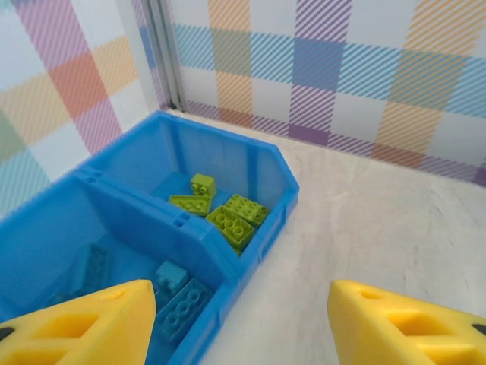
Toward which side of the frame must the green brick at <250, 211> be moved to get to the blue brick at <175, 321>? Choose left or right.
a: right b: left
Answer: b: left
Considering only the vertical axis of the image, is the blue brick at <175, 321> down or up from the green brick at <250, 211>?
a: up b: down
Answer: b: down
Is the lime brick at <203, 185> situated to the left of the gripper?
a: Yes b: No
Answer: a: Yes
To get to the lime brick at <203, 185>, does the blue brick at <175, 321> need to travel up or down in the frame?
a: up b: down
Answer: a: up
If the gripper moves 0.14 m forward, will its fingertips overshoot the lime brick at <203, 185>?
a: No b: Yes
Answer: a: No
